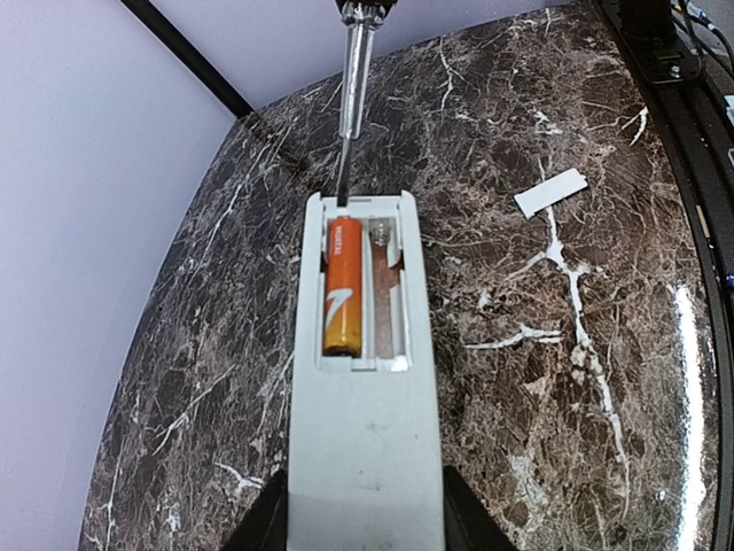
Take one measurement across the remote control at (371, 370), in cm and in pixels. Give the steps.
Actual span ≈ 3.4 cm
Edges: (294, 370), (434, 370)
Span in the image = 434 − 294 = 140 px
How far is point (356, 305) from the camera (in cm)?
10.5
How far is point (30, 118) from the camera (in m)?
0.439
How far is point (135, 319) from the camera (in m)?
0.595
